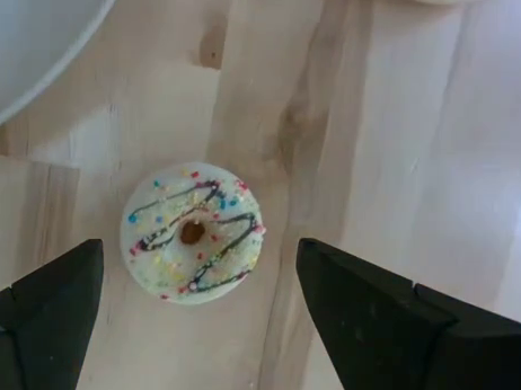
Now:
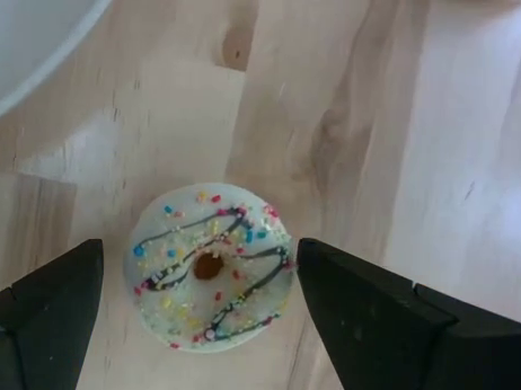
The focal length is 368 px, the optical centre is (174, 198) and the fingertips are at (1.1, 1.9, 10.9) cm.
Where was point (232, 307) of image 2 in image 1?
[211, 263]
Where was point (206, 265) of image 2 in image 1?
[190, 232]
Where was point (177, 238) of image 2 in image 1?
[163, 207]
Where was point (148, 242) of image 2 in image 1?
[139, 211]
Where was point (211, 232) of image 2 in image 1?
[191, 202]
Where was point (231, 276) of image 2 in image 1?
[210, 239]
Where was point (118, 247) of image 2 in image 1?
[116, 218]
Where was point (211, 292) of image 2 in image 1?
[194, 253]
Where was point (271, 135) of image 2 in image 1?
[243, 122]
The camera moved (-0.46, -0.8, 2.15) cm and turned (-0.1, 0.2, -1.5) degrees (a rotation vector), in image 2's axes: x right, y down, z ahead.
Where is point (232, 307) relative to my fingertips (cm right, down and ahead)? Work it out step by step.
Same point in image 1: (211, 263)
Lens distortion: small
Corrected for the turn = (211, 263) rotated by (0.1, -0.2, 1.5) degrees = (208, 263)
Parallax in y = 263 - 307 = -44 px
Pixels from centre = 263 - 198 = 65 px
Depth = (focal length × move down - pixels from centre × move ahead) / parallax = (368 × (-0.8) - 65 × 2.15) / (-44) = (-294.4 - 139.75) / (-44) = -434.15 / (-44) = 9.9 cm
Right of the camera = (x - centre x) × depth / focal length = (232 - 174) × 9.9 / 368 = 1.6 cm
Down from the camera = (y - centre y) × depth / focal length = (307 - 198) × 9.9 / 368 = 2.9 cm
Offset = (right, down, depth) - fingertips = (1.6, 2.9, 9.9) - (1.1, 1.9, 10.9) = (0.5, 1.0, -1.0) cm
Is that point where the fingertips would close? yes
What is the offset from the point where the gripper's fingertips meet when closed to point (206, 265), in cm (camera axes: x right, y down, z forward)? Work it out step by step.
Same point in image 1: (190, 232)
Lens distortion: small
Corrected for the turn = (190, 232) rotated by (0.1, -0.2, 1.5) degrees = (188, 232)
Parallax in y = 232 - 265 = -33 px
Pixels from centre = 232 - 198 = 34 px
Depth = (focal length × move down - pixels from centre × move ahead) / parallax = (368 × (-0.8) - 34 × 2.15) / (-33) = (-294.4 - 73.1) / (-33) = -367.5 / (-33) = 11.1 cm
Right of the camera = (x - centre x) × depth / focal length = (206 - 174) × 11.1 / 368 = 1.0 cm
Down from the camera = (y - centre y) × depth / focal length = (265 - 198) × 11.1 / 368 = 2.0 cm
Offset = (right, down, depth) - fingertips = (1.0, 2.0, 11.1) - (1.1, 1.9, 10.9) = (-0.1, 0.1, 0.2) cm
Is that point where the fingertips would close? yes
